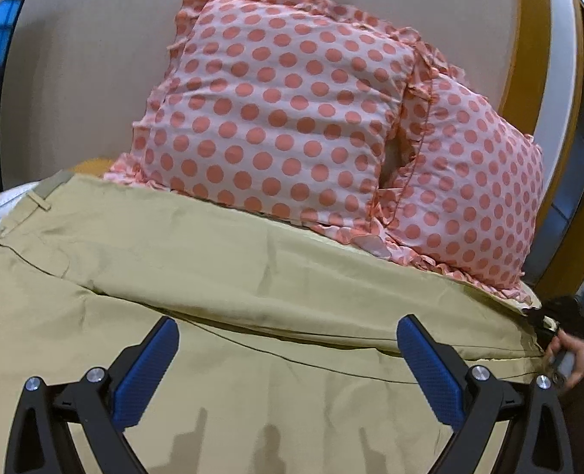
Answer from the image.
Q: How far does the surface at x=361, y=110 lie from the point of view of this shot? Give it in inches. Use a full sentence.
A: The camera is separated from the surface at x=361, y=110 by 15.1 inches.
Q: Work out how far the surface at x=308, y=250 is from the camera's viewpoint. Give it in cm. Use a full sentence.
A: Seen from the camera, the surface at x=308, y=250 lies at a depth of 34.3 centimeters.
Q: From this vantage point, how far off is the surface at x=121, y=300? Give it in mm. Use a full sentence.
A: Seen from the camera, the surface at x=121, y=300 lies at a depth of 176 millimeters.
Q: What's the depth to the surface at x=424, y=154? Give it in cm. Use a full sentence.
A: The surface at x=424, y=154 lies at roughly 43.2 centimeters from the camera.
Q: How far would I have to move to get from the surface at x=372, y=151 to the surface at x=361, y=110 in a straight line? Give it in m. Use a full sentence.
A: Going straight from the surface at x=372, y=151 to the surface at x=361, y=110 covers 0.072 meters.
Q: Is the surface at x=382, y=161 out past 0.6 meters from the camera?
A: No
